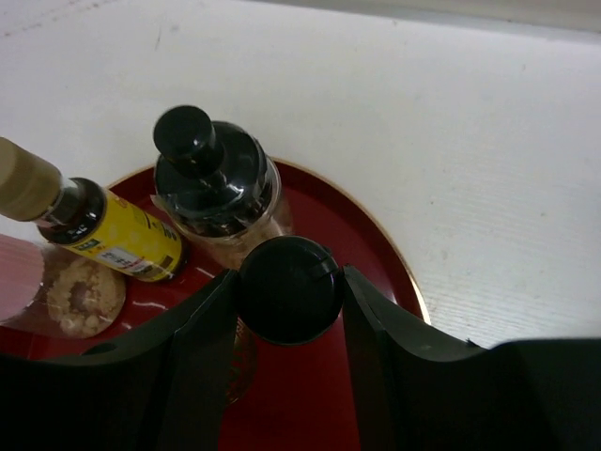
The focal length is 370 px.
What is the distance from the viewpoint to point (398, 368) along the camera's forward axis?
2.42 inches

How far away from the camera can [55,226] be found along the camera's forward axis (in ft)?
0.57

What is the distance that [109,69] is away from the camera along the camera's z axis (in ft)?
1.18

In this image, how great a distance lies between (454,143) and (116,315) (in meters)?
0.29

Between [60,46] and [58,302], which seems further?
[60,46]

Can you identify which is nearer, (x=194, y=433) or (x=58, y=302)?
(x=194, y=433)

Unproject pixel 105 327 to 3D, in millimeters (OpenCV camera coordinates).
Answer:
(-143, 72, 266)

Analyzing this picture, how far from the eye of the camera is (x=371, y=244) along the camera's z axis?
265mm

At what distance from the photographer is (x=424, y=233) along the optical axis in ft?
0.89

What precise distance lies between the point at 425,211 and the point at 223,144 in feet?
0.55

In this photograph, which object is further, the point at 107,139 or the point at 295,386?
the point at 107,139

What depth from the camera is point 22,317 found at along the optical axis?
8.11 inches

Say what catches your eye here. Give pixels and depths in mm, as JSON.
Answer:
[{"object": "red tray", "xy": [389, 249], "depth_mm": 248}, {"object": "black-capped bottle", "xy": [290, 282], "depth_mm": 134}]

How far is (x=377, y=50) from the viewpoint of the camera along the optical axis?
12.93 inches

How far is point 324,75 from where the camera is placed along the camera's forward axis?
32.6 cm

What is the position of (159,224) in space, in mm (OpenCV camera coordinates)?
(-95, -3, 244)

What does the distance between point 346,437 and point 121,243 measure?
181 mm

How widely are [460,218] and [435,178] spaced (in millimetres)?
36
